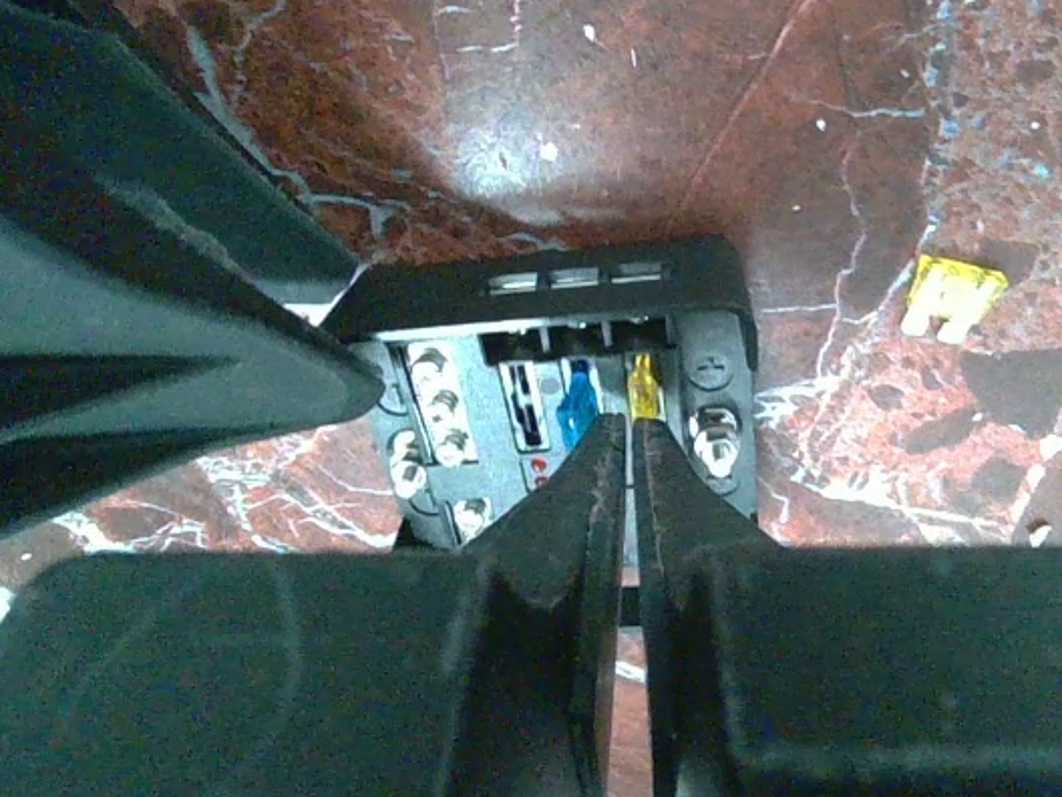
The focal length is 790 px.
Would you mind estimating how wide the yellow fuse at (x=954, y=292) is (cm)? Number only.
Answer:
2
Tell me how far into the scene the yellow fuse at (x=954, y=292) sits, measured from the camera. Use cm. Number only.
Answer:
17
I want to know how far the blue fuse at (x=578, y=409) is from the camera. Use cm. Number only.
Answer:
16
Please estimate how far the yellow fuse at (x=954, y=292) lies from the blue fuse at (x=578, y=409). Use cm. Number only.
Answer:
8
